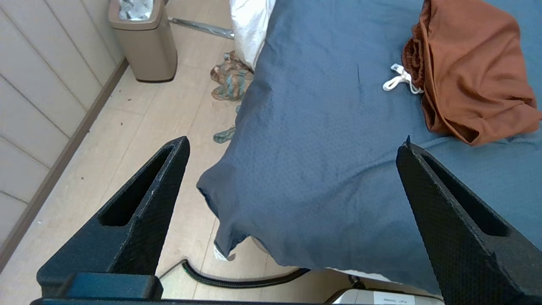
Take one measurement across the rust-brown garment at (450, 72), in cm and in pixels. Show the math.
Actual span ≈ 19.4 cm
Endpoints: (412, 83), (522, 54)
Span in the image = √((522 − 412)² + (83 − 54)²) = 114 px
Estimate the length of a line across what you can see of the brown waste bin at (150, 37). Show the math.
Actual span ≈ 18.5 cm
Endpoints: (120, 45), (172, 32)
Span in the image = √((172 − 120)² + (45 − 32)²) = 54 px
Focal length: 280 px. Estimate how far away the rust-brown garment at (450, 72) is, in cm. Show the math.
Depth = focal length × actual span ÷ span in the image = 280 × 19.4 ÷ 114 = 47.6 cm
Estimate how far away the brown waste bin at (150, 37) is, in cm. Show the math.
Depth = focal length × actual span ÷ span in the image = 280 × 18.5 ÷ 54 = 95.9 cm
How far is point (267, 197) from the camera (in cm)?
40.6
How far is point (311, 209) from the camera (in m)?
0.402
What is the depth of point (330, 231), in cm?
40.3
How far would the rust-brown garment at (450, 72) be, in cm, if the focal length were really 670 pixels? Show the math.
Depth = focal length × actual span ÷ span in the image = 670 × 19.4 ÷ 114 = 114.0 cm
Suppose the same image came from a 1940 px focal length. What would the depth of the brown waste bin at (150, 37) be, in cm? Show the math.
Depth = focal length × actual span ÷ span in the image = 1940 × 18.5 ÷ 54 = 664.6 cm
